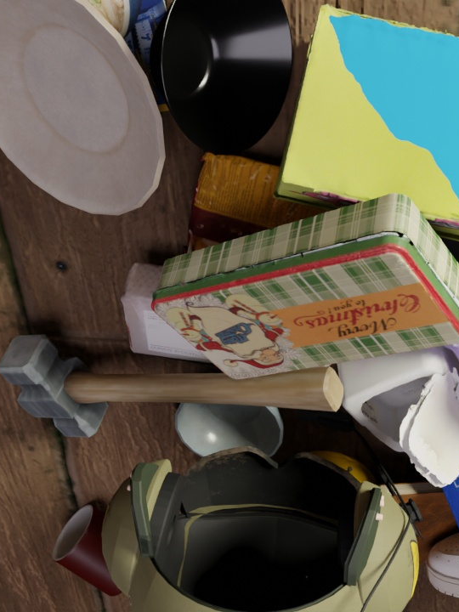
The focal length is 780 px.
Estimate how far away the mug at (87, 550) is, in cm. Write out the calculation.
Endpoints: (91, 503), (111, 596)
True size: about 11.3 cm
Size in pixels = sqrt((111 - 91)^2 + (596 - 503)^2) = 95 px
Distance = focal length * true size / size in pixels = 780 * 11.3 / 95 = 92.8 cm
